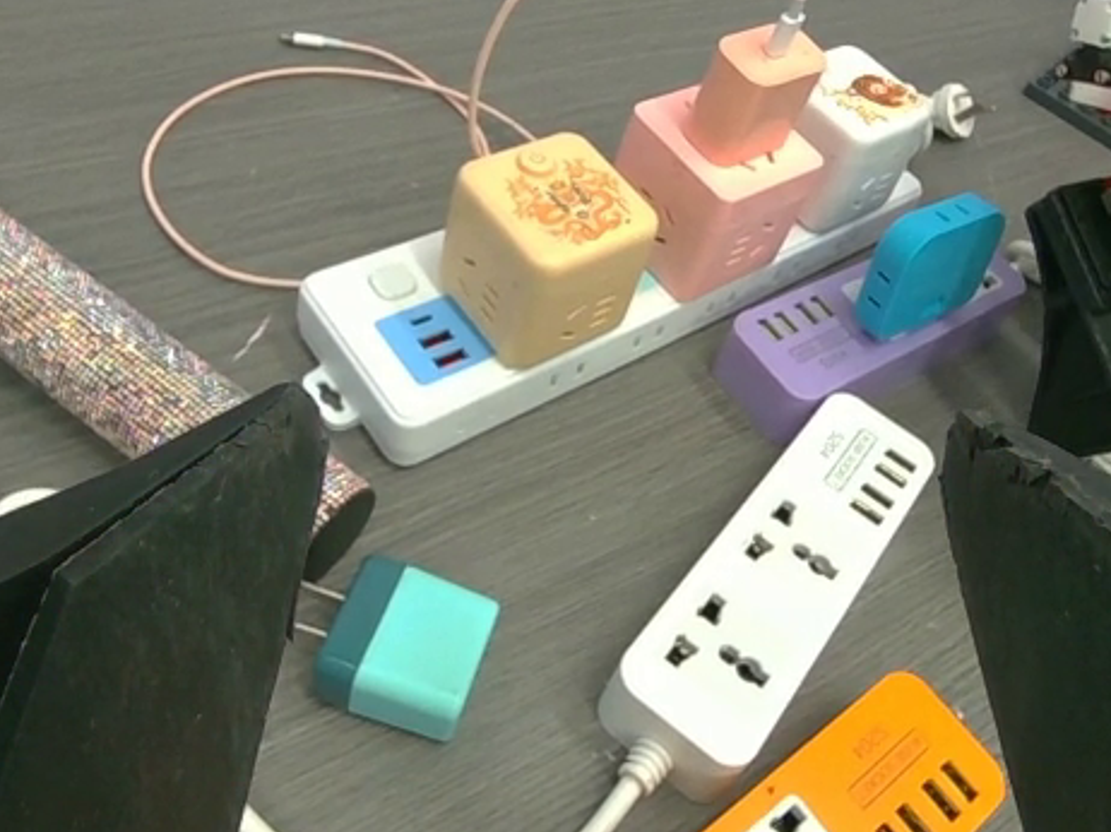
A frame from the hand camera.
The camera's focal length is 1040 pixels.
To slide the teal plug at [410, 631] toward the white power strip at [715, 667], which way do I push it, right or left, from the camera's view?
Answer:
Right.
Suppose I rotate this shot 90° counterclockwise to make it portrait. Will the teal plug sit lower or higher in the frame than the white power strip?
Answer:
Lower.
